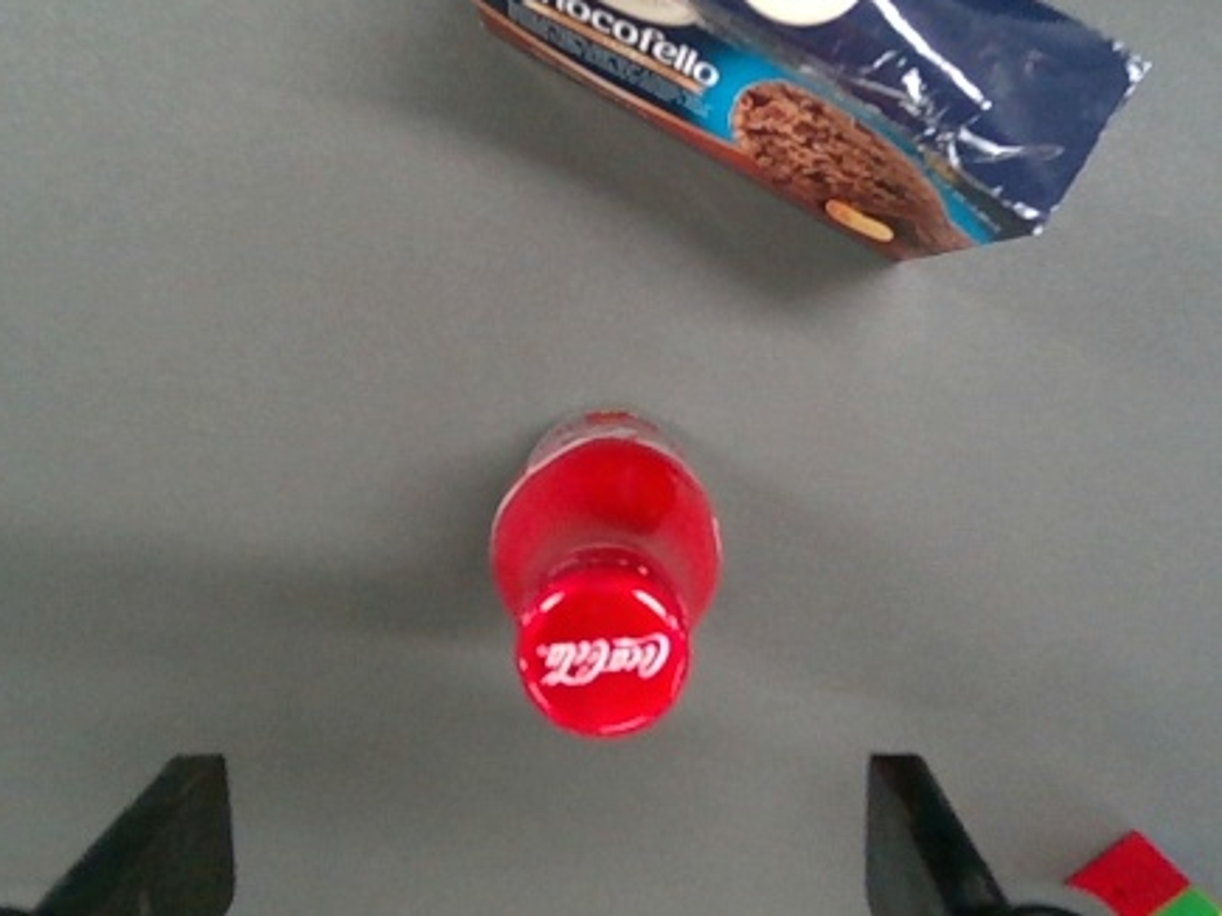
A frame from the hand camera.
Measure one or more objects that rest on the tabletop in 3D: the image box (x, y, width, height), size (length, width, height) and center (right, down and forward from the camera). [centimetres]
- red coca-cola bottle: [492, 410, 230, 326]; [4.1, 4.0, 18.3]; [-0.2, 1.0, 25.9] cm

